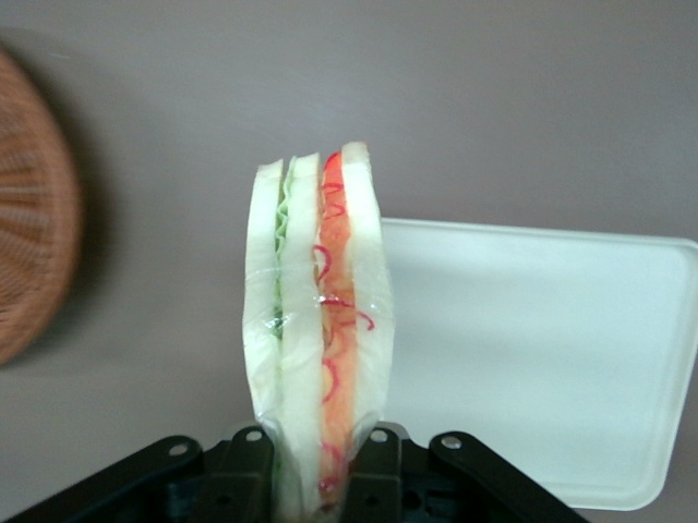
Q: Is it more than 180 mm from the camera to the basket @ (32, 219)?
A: Yes
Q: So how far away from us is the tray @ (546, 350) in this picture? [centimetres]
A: I'd say 38.5 cm.
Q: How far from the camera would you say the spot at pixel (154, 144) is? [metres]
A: The spot at pixel (154, 144) sits about 0.352 m away.
